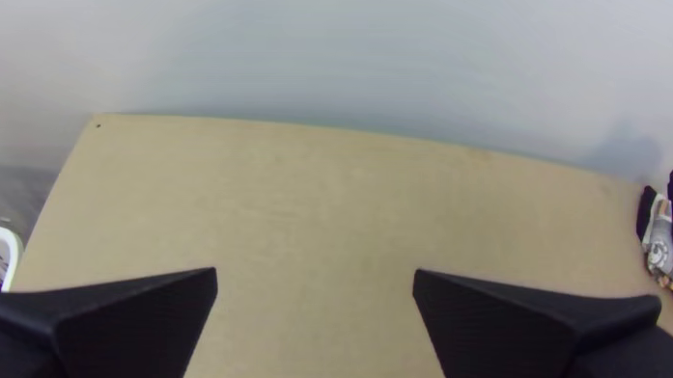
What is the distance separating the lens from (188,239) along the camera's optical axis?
322mm

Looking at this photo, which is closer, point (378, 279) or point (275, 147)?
point (378, 279)

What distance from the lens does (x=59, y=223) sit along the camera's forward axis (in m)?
0.299

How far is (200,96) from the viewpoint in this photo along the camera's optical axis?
1.385ft

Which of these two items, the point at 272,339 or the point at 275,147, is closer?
the point at 272,339

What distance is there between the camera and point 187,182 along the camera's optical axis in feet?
1.197

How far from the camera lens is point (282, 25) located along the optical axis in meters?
0.355

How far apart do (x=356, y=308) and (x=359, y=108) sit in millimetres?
274

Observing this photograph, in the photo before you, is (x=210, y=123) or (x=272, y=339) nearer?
(x=272, y=339)

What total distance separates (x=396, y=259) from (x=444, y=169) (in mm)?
162

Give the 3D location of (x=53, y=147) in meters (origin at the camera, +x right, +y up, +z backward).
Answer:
(-0.522, 0.082, -0.451)

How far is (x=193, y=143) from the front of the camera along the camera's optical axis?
0.402m

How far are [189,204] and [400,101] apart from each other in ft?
1.011

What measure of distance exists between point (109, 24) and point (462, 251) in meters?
0.516

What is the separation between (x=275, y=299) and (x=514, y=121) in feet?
1.465

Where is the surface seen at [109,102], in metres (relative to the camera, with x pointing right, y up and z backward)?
(-0.338, 0.132, -0.404)

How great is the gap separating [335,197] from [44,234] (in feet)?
1.200

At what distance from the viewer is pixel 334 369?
0.882 feet

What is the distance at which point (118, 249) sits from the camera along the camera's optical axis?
0.299 m

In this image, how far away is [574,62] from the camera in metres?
0.385

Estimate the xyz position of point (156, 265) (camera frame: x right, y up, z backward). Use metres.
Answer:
(-0.182, -0.078, -0.298)
